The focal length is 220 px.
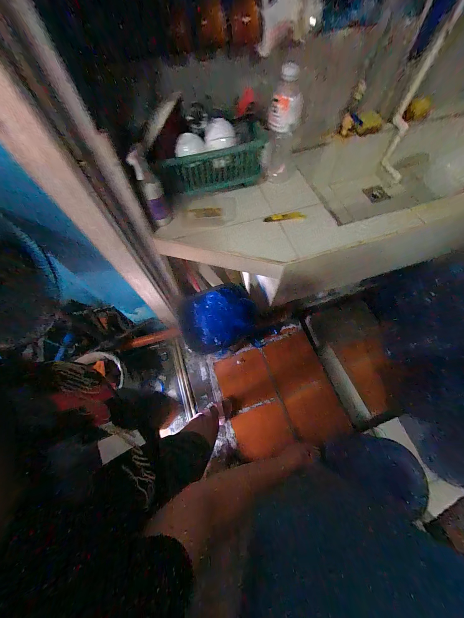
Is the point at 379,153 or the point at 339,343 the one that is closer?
the point at 379,153

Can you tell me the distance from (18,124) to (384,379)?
1.599 meters

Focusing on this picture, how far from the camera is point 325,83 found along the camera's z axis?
2.496ft

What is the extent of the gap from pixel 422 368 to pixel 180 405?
50.16 inches

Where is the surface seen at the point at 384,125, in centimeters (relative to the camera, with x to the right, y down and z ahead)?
(65.5, -78.6, 94.1)

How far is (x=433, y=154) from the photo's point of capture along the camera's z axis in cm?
100.5

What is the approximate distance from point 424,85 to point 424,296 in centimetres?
85.6

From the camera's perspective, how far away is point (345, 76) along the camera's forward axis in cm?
76.2

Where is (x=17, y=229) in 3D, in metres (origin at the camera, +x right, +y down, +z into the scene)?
(-0.570, -0.211, 0.584)

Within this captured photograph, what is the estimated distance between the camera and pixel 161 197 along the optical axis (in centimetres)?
65.9

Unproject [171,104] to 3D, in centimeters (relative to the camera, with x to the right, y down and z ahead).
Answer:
(-14.7, -50.0, 53.6)

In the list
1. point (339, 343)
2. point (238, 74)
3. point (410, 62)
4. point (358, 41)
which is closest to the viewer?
point (238, 74)

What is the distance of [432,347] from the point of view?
104.5 centimetres

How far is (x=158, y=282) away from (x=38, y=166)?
19.58 inches

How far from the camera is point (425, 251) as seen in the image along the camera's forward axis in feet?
3.086

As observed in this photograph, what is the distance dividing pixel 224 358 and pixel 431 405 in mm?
1029

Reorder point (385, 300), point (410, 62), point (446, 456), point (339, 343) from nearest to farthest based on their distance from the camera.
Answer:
point (410, 62)
point (446, 456)
point (385, 300)
point (339, 343)

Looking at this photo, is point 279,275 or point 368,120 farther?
point 368,120

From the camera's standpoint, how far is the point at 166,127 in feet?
2.055

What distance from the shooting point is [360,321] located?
1.266m

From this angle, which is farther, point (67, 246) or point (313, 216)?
point (313, 216)

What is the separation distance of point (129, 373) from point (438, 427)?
160.2 cm

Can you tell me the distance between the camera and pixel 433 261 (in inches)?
39.65
